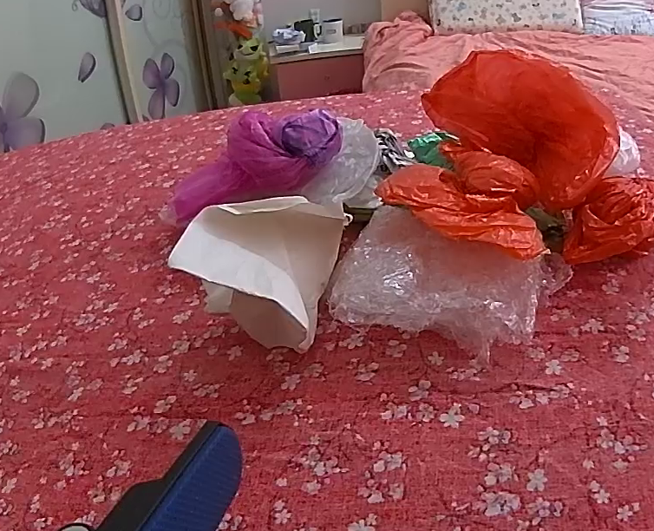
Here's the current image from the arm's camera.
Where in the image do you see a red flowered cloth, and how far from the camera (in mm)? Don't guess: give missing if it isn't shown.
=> (380,486), 202 mm
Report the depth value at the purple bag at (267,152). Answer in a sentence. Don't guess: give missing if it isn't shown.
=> The distance from the camera to the purple bag at (267,152) comes out to 339 mm.
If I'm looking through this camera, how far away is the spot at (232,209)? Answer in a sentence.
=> From where the picture was taken, the spot at (232,209) is about 261 mm away.
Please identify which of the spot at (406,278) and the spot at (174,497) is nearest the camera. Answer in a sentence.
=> Between the spot at (406,278) and the spot at (174,497), the one more in the foreground is the spot at (174,497).
